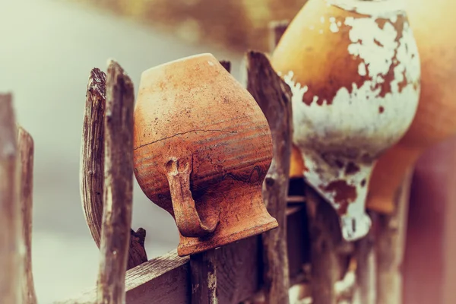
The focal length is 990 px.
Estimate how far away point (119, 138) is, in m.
1.05
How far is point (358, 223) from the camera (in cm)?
155.1
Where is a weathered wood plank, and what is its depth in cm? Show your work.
Location: (98, 167)
Edges: (90, 71), (128, 267)
Apparent size = √((128 − 90)² + (267 − 71)²) = 200 px
True size ≈ 23.3 cm
Distance from the camera = focal length × true size / apparent size = 990 × 23.3 / 200 = 115.3 cm
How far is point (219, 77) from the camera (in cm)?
116.2
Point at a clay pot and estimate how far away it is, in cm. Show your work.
Location: (202, 153)
Edges: (178, 60), (228, 242)
Apparent size = √((228 − 178)² + (242 − 60)²) = 189 px
True size ≈ 21.7 cm
Distance from the camera = focal length × true size / apparent size = 990 × 21.7 / 189 = 113.7 cm
